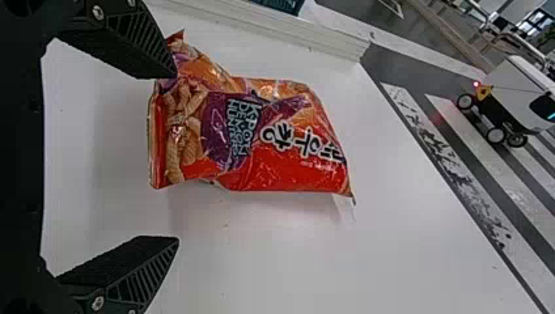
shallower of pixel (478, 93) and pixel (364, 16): pixel (478, 93)
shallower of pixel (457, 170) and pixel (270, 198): pixel (270, 198)
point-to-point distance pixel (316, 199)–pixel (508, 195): 9 ft
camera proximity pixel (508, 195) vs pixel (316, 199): pixel (316, 199)
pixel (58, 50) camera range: 1 ft
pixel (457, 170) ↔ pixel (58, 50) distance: 8 ft
